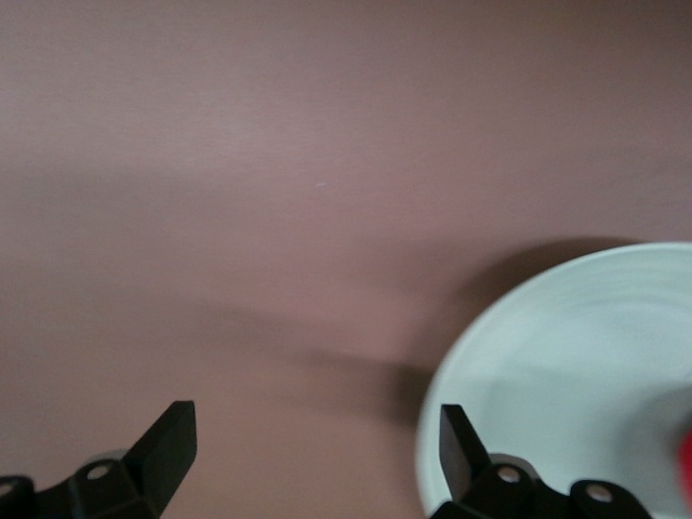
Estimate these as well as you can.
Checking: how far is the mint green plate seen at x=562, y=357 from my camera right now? Approximately 22.9 centimetres.
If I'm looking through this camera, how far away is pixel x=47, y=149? Approximately 25.4 centimetres.
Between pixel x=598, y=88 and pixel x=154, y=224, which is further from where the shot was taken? Pixel x=154, y=224.
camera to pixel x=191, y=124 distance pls Approximately 24.1 centimetres.
